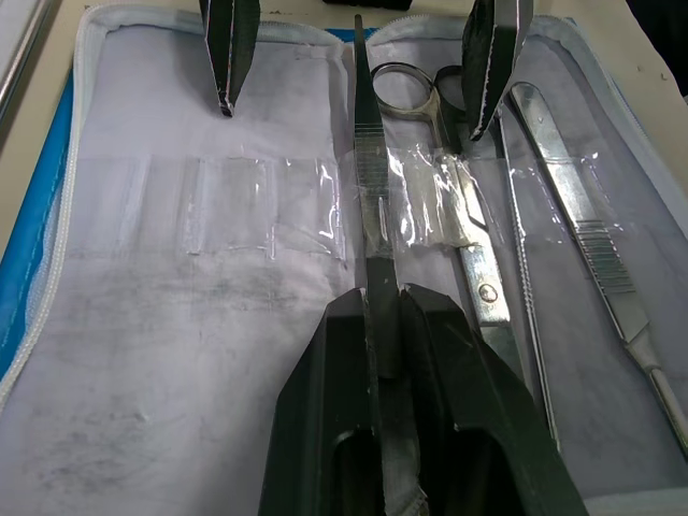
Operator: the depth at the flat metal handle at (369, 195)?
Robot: 120 mm
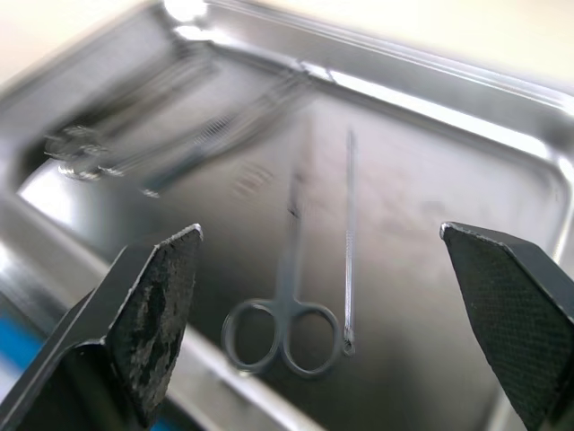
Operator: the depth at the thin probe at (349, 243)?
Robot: 155 mm
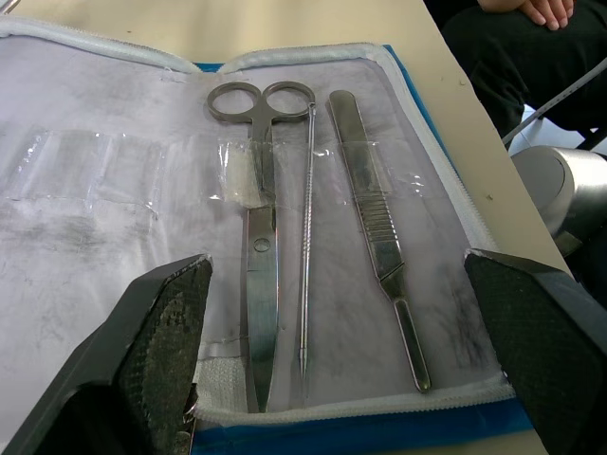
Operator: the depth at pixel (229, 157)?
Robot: 131 mm
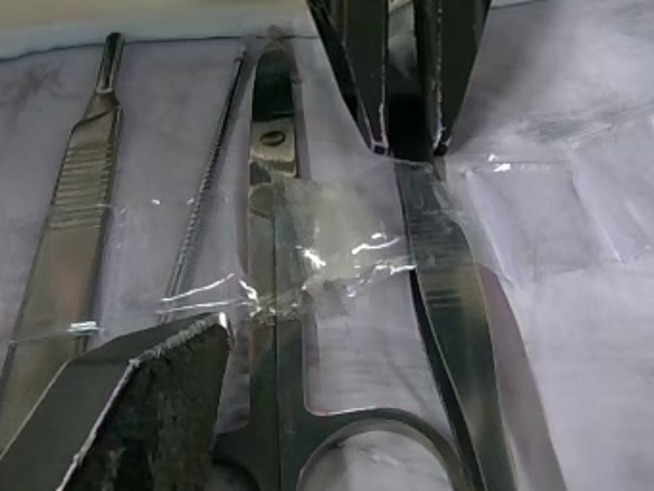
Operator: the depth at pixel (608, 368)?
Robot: 102 mm
